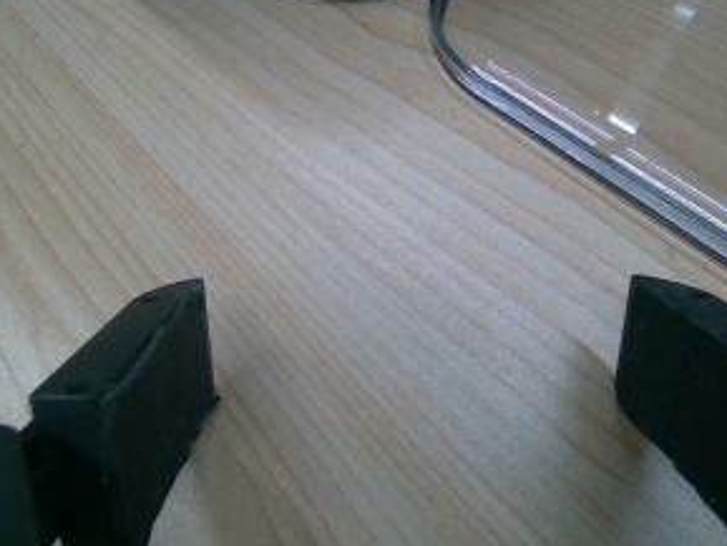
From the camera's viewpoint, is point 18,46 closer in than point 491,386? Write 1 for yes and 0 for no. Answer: 0
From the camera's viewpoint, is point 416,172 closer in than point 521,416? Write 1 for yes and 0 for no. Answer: 0
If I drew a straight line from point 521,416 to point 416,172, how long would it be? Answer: about 5.9 cm
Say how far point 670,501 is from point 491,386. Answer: about 3.5 cm
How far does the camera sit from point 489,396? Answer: about 10.1 cm
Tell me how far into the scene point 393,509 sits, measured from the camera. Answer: about 9.2 cm
